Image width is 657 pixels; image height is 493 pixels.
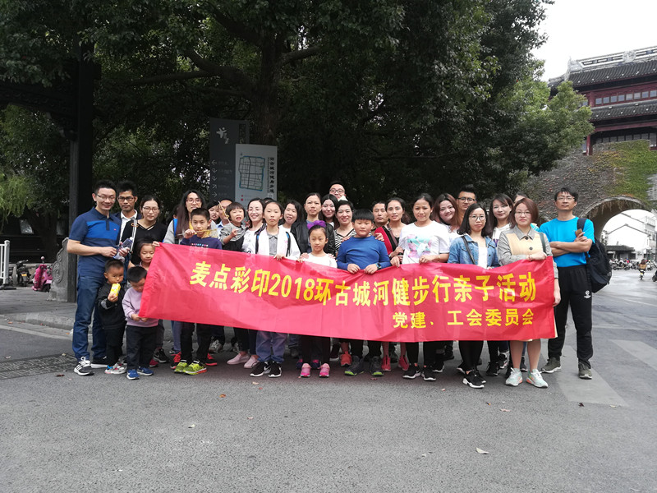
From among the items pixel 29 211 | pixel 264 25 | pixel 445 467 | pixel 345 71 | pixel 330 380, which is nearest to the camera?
pixel 445 467

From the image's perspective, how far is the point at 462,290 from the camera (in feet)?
16.6

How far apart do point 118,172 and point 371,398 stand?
475 inches

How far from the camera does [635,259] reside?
75438 mm

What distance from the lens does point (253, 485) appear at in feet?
9.04

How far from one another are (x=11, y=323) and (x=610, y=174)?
1316 inches

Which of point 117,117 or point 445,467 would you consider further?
point 117,117

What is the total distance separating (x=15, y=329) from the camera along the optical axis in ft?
25.3

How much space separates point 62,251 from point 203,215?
726cm

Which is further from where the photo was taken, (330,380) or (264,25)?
(264,25)

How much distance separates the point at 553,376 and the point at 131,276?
173 inches

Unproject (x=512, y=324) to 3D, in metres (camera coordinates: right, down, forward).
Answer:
(1.77, 0.75, 4.99)

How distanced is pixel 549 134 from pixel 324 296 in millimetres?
13334

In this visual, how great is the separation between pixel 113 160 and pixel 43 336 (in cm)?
847

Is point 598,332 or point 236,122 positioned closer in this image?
point 598,332

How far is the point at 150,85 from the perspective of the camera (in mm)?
12383

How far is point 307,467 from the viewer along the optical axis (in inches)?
118

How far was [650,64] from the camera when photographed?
116 ft

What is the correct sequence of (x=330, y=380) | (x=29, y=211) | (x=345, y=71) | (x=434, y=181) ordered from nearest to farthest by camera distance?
1. (x=330, y=380)
2. (x=345, y=71)
3. (x=434, y=181)
4. (x=29, y=211)

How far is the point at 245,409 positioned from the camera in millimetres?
4004

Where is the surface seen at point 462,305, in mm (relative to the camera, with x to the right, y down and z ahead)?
(1304, 570, 5051)

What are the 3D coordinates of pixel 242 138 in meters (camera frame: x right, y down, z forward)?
(-1.99, -2.50, 12.05)

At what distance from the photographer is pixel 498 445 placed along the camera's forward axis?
133 inches
